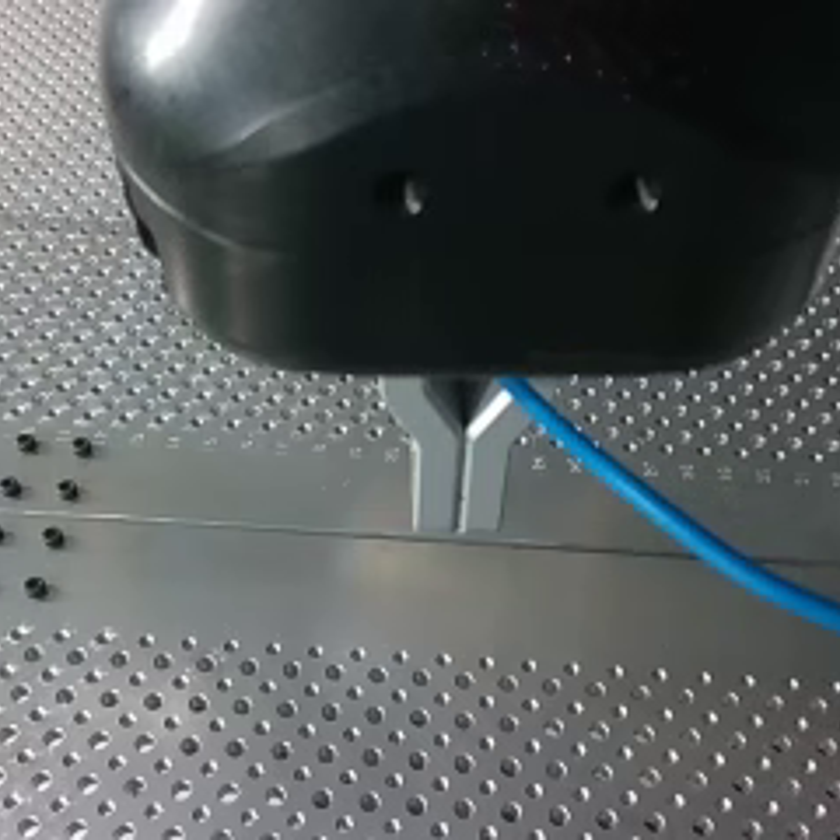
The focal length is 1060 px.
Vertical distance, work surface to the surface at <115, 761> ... 0 millimeters
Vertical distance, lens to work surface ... 440 millimeters
